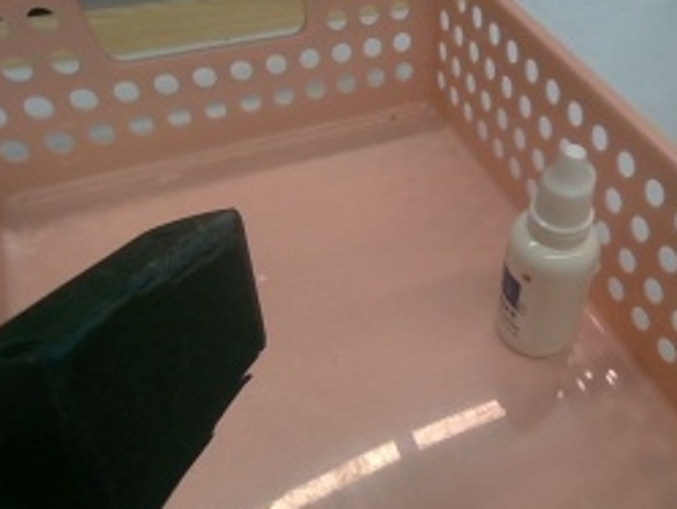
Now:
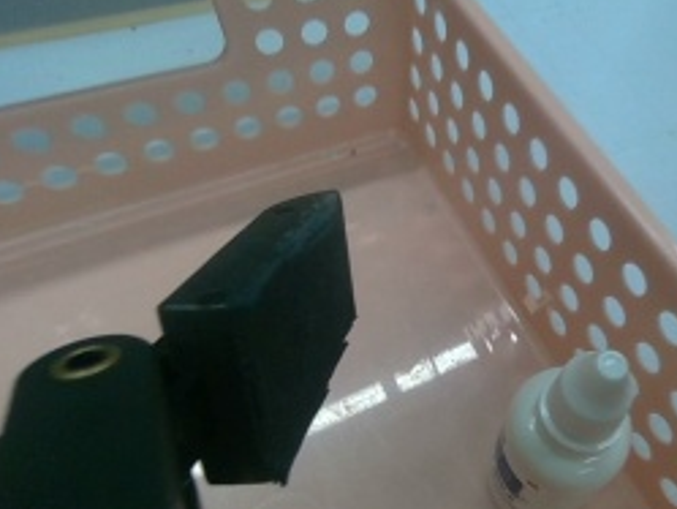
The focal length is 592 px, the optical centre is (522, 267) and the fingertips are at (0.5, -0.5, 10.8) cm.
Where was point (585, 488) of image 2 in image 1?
[570, 278]
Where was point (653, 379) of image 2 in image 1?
[619, 217]
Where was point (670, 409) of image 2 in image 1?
[632, 237]
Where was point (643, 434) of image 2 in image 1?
[615, 275]
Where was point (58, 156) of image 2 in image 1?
[182, 99]
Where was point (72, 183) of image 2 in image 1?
[189, 123]
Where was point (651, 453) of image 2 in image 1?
[622, 289]
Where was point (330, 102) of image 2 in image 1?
[377, 73]
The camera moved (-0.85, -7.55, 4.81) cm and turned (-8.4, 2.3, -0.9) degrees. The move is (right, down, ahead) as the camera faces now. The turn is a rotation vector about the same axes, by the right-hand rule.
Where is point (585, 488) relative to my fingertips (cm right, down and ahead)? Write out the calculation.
Match in image 1: (570, 278)
Lens distortion: small
With the camera's turn undone = (570, 278) rotated by (8.4, -2.3, 0.9) degrees = (547, 191)
Parallax in y = 191 - 488 = -297 px
Pixels from centre = 191 - 267 = -76 px
Depth = (focal length · move down - pixels from centre · move ahead) / parallax = (592 · (-7.55) - (-76) · 4.81) / (-297) = (-4469.6 - (-365.56)) / (-297) = -4104.04 / (-297) = 13.8 cm
Right of the camera = (x - centre x) · depth / focal length = (585 - 522) · 13.8 / 592 = 1.5 cm
Down from the camera = (y - centre y) · depth / focal length = (488 - 267) · 13.8 / 592 = 5.2 cm
Offset = (right, down, depth) - fingertips = (1.5, 5.2, 13.8) - (0.5, -0.5, 10.8) = (1.0, 5.7, 3.0) cm
Between the fingers? no
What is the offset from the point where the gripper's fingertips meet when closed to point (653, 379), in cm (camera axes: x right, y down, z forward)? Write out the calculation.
Match in image 1: (619, 217)
Lens distortion: small
With the camera's turn undone = (619, 217) rotated by (8.4, -2.3, 0.9) degrees = (598, 130)
Parallax in y = 130 - 379 = -249 px
Pixels from centre = 130 - 267 = -137 px
Depth = (focal length · move down - pixels from centre · move ahead) / parallax = (592 · (-7.55) - (-137) · 4.81) / (-249) = (-4469.6 - (-658.97)) / (-249) = -3810.63 / (-249) = 15.3 cm
Right of the camera = (x - centre x) · depth / focal length = (653 - 522) · 15.3 / 592 = 3.4 cm
Down from the camera = (y - centre y) · depth / focal length = (379 - 267) · 15.3 / 592 = 2.9 cm
Offset = (right, down, depth) - fingertips = (3.4, 2.9, 15.3) - (0.5, -0.5, 10.8) = (2.9, 3.4, 4.5) cm
Between the fingers? no
